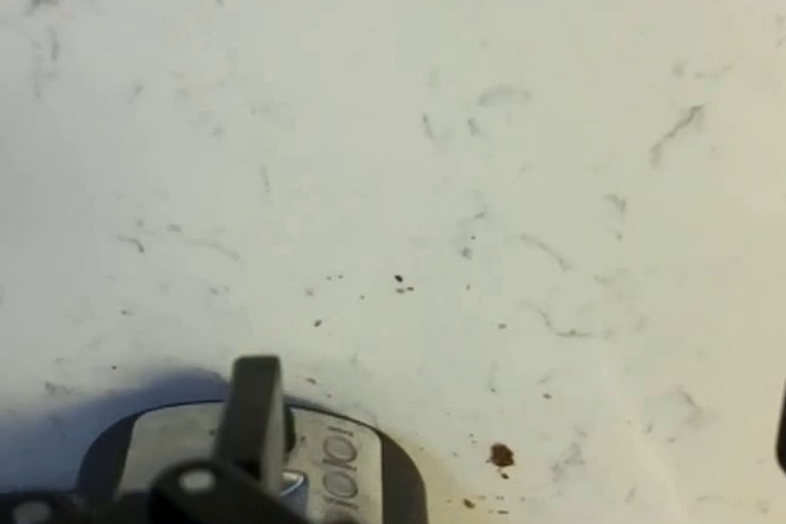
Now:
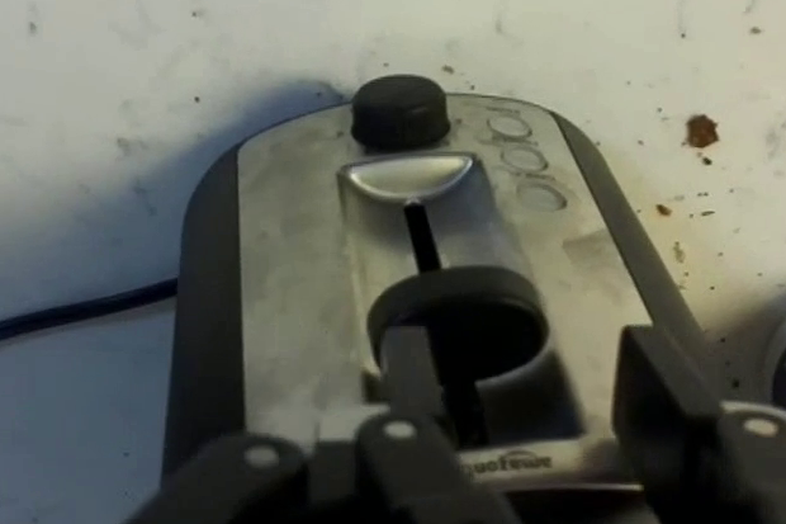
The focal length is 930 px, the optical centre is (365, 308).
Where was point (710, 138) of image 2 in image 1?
[508, 461]
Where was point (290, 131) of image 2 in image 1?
[177, 416]
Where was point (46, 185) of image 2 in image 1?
out of view
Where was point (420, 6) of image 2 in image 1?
[296, 337]
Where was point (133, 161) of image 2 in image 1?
[55, 399]
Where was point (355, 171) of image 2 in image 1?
hidden
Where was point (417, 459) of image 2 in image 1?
on the gripper
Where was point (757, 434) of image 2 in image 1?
on the gripper
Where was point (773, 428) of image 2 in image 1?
on the gripper
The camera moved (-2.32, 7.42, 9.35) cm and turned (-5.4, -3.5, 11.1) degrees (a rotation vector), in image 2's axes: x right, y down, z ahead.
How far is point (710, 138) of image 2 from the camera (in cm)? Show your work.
Match in image 1: (508, 461)
Lens distortion: small
Without the rotation = (508, 461) rotated by (5.4, 3.5, -11.1) degrees = (583, 338)
Parallax in y = 338 - 138 = 200 px
Pixels from centre = 338 - 308 = 30 px
Depth = (focal length · move down - pixels from centre · move ahead) / parallax = (930 · 7.42 - 30 · 9.35) / 200 = (6900.6 - 280.5) / 200 = 6620.1 / 200 = 33.1 cm
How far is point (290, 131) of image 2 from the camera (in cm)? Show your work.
Match in image 1: (177, 416)
Lens distortion: small
Without the rotation = (177, 416) rotated by (5.4, 3.5, -11.1) degrees = (252, 356)
Parallax in y = 356 - 131 = 225 px
Pixels from centre = 356 - 308 = 48 px
Depth = (focal length · move down - pixels from centre · move ahead) / parallax = (930 · 7.42 - 48 · 9.35) / 225 = (6900.6 - 448.8) / 225 = 6451.8 / 225 = 28.7 cm
